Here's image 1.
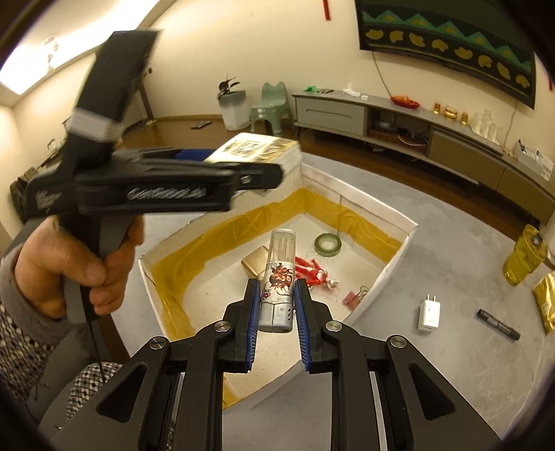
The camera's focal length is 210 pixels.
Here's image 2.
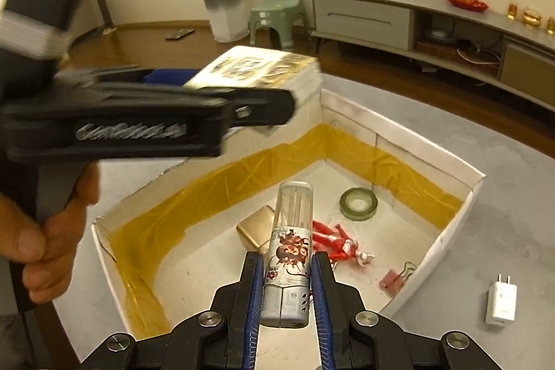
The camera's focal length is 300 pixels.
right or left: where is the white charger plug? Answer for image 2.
right

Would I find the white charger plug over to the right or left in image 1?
right

